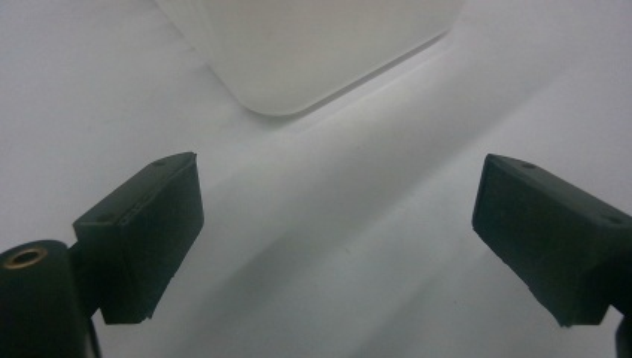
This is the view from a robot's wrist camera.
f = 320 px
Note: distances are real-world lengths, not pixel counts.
The direct distance between point x=406, y=194 and point x=152, y=217 works out to 9.9 cm.
Point x=598, y=90 sits 16.2 cm from the camera.
The distance from the camera to point x=419, y=272 is 12.0 cm.
The distance between the lens and point x=348, y=172 is 14.4 cm.
In the depth comparison of point x=406, y=194 and point x=291, y=337, the closer one is point x=291, y=337.
When point x=550, y=30 and point x=152, y=217 are compared by distance to the camera, the closer is point x=152, y=217.
distance from point x=550, y=30 to point x=291, y=337 is roughly 21.7 cm
